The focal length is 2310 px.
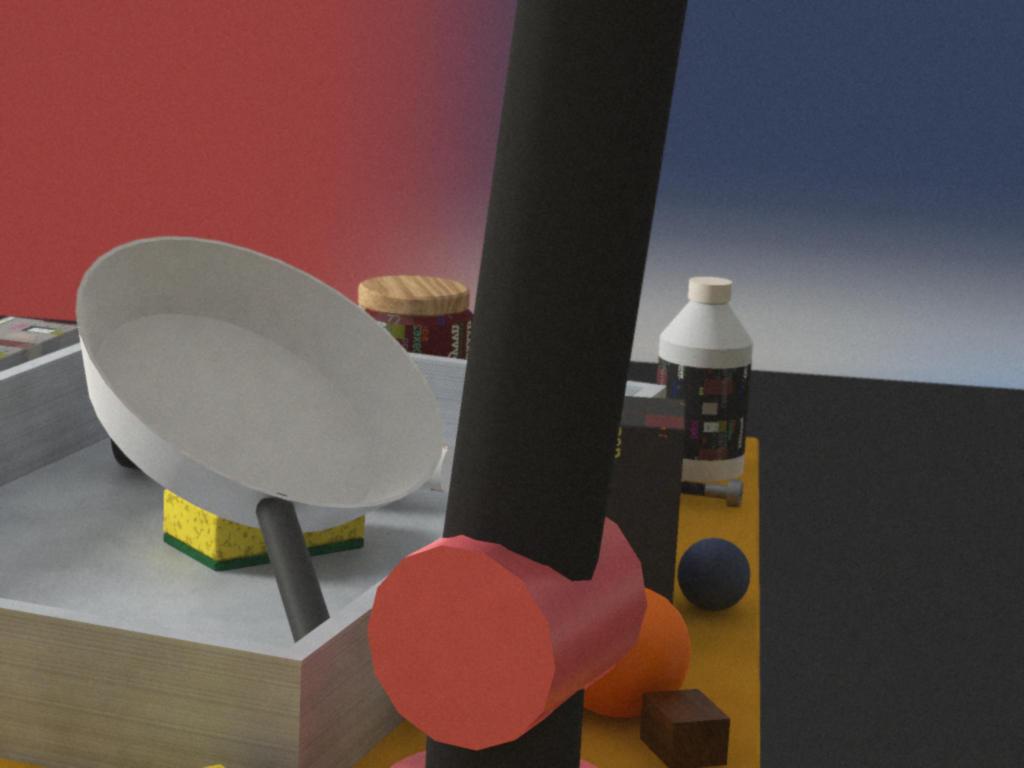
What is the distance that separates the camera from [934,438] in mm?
5280

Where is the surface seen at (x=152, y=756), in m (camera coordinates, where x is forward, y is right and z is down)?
(1.062, -0.166, 0.172)

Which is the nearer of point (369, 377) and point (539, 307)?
point (539, 307)

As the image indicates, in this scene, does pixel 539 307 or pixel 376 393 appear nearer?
pixel 539 307

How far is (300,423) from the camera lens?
4.698ft

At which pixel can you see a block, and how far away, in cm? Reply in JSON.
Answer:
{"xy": [684, 729], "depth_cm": 111.5}

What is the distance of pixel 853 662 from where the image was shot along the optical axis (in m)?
3.797

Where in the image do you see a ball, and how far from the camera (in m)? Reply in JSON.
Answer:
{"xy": [713, 574], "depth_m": 1.329}

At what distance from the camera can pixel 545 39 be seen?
2.908 ft

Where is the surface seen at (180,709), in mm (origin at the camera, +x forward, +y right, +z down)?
(1052, -151, 148)

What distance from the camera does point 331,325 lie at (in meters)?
1.487

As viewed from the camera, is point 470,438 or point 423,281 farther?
point 423,281

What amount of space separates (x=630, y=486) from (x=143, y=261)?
0.367m

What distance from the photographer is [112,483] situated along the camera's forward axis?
1535 mm

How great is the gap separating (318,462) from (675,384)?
0.316 meters

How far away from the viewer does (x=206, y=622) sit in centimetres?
128.0

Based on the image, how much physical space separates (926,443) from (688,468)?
369.8 centimetres

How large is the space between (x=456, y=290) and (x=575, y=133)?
79.6 centimetres

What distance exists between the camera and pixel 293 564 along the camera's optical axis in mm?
1238
